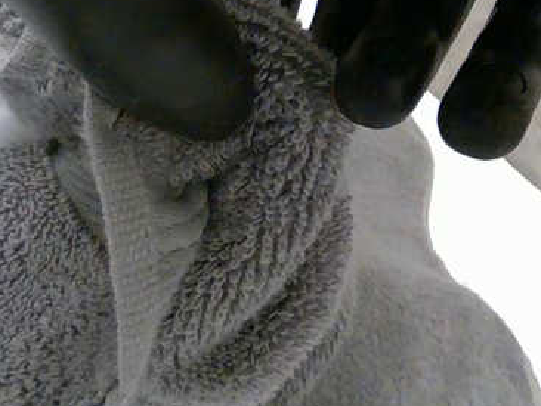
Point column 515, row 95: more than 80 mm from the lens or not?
Yep.
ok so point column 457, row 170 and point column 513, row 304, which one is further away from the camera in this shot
Point column 457, row 170.
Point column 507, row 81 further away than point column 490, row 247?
Nope.
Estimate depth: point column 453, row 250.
455 mm.
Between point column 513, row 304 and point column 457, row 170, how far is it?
183 mm.
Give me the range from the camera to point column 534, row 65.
107 mm.
